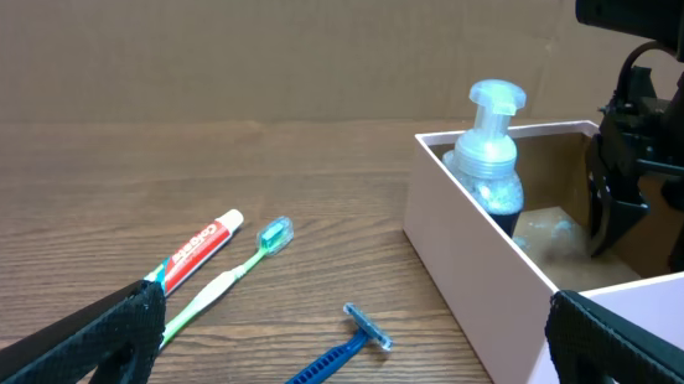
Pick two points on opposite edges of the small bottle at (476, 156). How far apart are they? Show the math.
Actual size ~ 5.3 cm
Endpoints: (442, 156), (516, 158)
Size in the image = sqrt((516 - 442)**2 + (158 - 156)**2) = 74 px
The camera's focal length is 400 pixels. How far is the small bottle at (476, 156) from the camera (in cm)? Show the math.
Distance from the camera = focal length * actual size / size in the image = 400 * 5.3 / 74 = 28.6 cm
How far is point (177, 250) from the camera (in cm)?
35.4
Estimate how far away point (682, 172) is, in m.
0.219
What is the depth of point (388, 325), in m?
0.296
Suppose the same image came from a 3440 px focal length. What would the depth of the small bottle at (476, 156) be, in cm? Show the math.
Distance from the camera = focal length * actual size / size in the image = 3440 * 5.3 / 74 = 246.4 cm
